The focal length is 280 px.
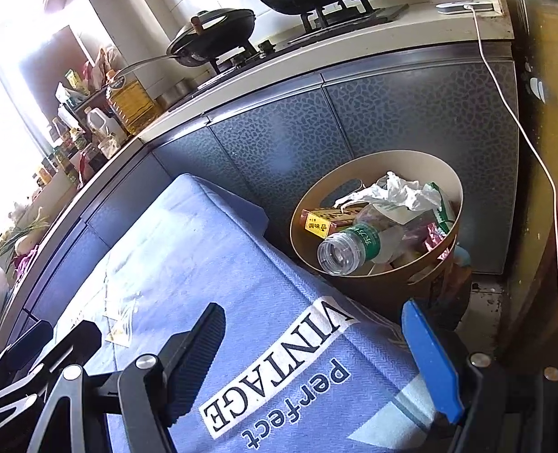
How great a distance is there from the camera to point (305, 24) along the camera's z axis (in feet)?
2.082

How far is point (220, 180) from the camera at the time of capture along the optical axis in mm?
917

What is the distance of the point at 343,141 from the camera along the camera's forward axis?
576mm

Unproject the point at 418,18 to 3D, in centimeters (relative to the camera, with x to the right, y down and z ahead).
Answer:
(21.9, -35.4, 32.5)

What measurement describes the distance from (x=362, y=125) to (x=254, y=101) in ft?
0.837

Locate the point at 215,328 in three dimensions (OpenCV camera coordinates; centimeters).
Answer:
(-2.7, 4.1, 10.6)

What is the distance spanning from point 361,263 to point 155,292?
0.255 meters

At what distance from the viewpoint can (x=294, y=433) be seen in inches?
6.26

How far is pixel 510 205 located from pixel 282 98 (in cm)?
55.7

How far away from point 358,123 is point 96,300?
1.990 feet

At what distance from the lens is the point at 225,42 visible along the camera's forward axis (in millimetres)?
723

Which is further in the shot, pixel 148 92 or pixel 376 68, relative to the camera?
pixel 148 92

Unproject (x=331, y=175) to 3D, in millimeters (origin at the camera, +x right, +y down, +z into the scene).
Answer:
(75, -74, 393)

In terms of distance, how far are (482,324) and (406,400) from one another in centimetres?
71.2

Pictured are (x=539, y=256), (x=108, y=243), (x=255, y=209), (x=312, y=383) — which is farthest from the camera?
(x=108, y=243)

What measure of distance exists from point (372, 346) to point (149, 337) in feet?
0.849

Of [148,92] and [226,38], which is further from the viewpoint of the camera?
[148,92]

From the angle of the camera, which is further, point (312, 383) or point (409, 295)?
point (409, 295)

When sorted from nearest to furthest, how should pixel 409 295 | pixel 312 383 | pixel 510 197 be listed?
pixel 312 383 < pixel 409 295 < pixel 510 197

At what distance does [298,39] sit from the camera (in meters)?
0.576

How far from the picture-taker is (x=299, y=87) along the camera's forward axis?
521mm

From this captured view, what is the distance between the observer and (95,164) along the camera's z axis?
1090 millimetres

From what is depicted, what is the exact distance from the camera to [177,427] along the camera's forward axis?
20.0 centimetres
